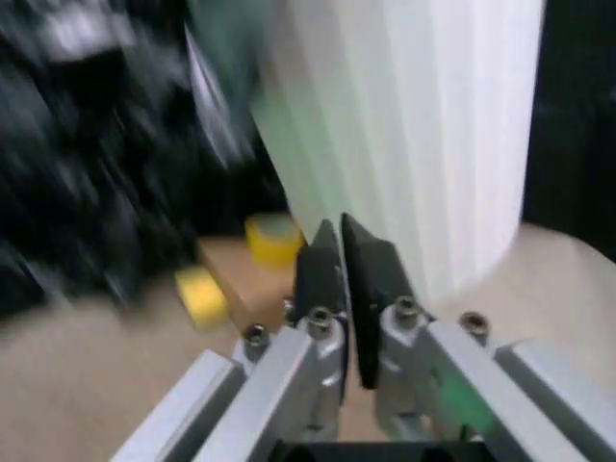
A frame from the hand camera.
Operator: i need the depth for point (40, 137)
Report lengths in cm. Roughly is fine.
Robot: 60
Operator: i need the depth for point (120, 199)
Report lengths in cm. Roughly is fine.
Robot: 68
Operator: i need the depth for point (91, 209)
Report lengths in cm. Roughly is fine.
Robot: 66
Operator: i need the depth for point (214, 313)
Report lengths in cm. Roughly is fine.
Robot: 59
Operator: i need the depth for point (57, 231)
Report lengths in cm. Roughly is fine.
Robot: 64
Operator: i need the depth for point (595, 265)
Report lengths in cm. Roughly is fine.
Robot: 36
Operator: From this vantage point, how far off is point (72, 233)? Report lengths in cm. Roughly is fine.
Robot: 64
